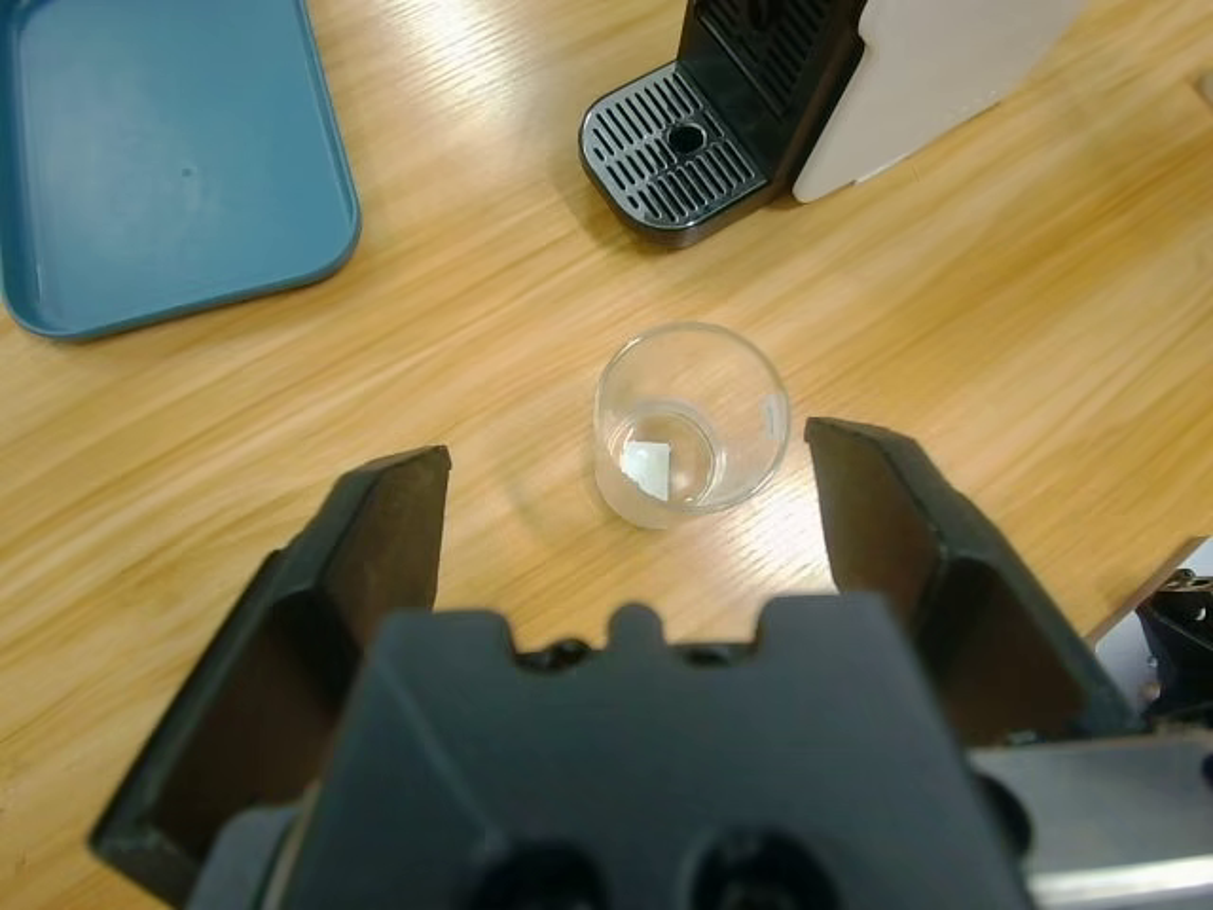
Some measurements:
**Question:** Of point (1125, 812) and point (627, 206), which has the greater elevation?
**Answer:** Point (1125, 812)

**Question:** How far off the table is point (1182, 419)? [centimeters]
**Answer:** 0.0 cm

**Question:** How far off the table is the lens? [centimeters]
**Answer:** 27.0 cm

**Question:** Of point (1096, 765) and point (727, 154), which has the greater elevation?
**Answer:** Point (1096, 765)

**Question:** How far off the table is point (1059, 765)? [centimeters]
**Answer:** 22.0 cm

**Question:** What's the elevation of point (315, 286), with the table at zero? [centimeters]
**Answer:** 0.0 cm

